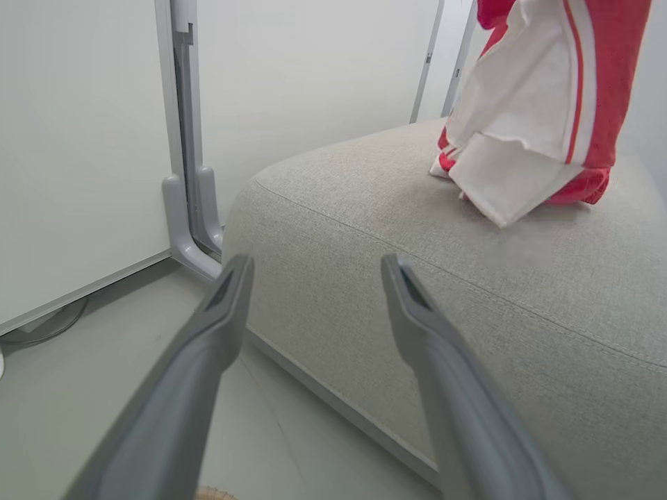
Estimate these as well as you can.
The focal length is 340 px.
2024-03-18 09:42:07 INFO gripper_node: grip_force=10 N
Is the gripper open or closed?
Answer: Open
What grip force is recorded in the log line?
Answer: The recorded grip force is 10 N.
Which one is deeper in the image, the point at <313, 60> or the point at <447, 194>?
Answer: the point at <313, 60>
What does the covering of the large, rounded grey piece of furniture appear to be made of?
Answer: The covering appears to be made of woven fabric.
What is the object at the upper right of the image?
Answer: A red and white cloth
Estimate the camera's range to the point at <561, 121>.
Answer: 10.8 inches
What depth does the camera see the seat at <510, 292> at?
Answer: 11.6 inches
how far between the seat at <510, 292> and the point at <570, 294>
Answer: 1.9 inches
